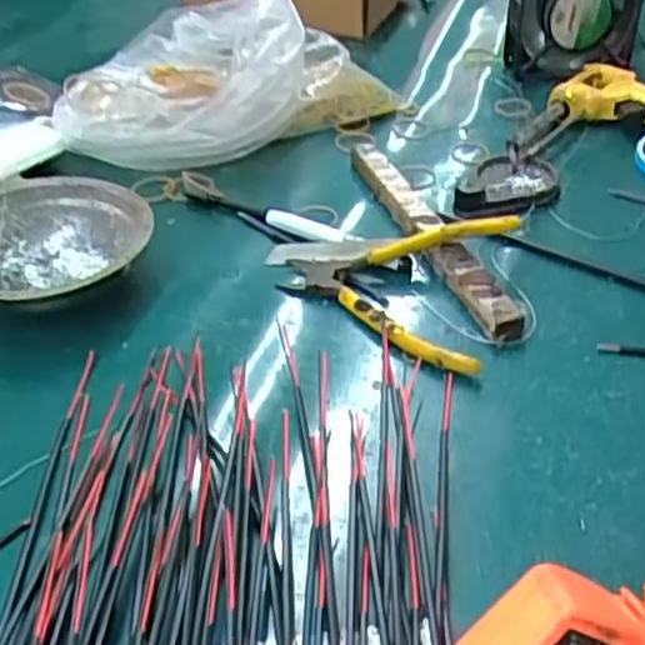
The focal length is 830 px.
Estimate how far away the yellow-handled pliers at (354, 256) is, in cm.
54.0
